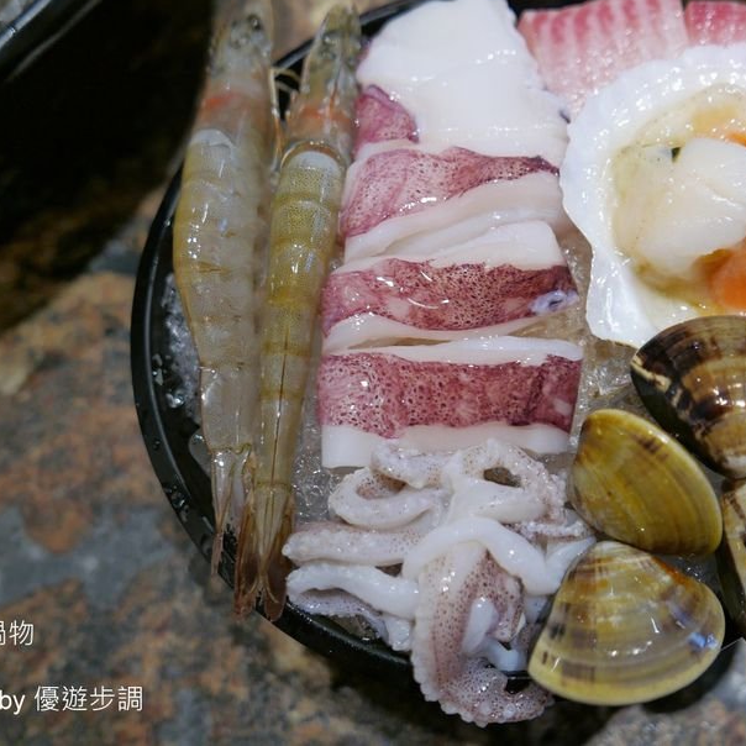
**How far into the scene is the clam at (626, 630), counting from the camera?**
272 millimetres

**Planning a pinch grasp on the clam at (626, 630): how wide is it?**
44 millimetres

